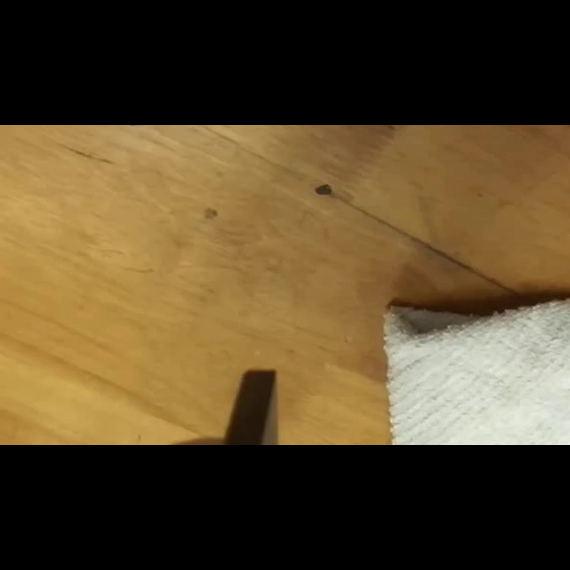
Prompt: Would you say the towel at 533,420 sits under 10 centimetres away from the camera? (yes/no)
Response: no

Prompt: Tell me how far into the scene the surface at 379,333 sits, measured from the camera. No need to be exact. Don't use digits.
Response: thirty-two centimetres

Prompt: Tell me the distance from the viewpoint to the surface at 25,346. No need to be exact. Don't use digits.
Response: thirty-four centimetres

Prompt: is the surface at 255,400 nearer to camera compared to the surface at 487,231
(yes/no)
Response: yes

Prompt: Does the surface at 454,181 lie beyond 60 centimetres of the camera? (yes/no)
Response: no

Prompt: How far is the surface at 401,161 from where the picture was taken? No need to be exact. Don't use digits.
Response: twenty-seven centimetres

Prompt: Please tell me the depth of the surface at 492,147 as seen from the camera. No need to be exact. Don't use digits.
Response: twenty-six centimetres

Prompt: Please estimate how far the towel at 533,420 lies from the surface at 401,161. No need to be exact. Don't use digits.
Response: fourteen centimetres

